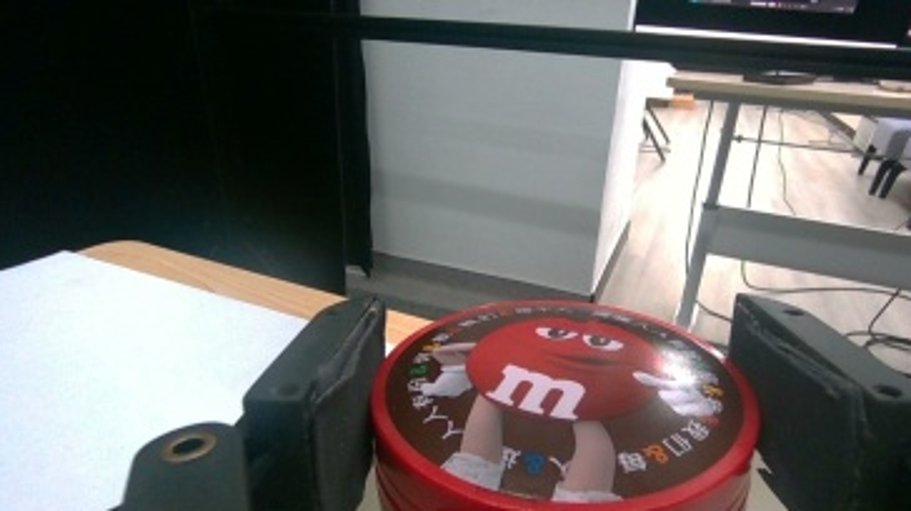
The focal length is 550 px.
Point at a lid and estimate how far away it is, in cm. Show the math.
Location: (566, 419)
Edge pixels: (381, 453), (754, 410)
Size in the image = √((754 - 381)² + (453 - 410)²) = 375 px
Physical size ≈ 5.3 cm
Distance = focal length × physical size / size in the image = 550 × 5.3 / 375 = 7.8 cm
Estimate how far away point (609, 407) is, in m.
0.08
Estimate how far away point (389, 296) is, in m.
1.74
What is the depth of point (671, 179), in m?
3.24
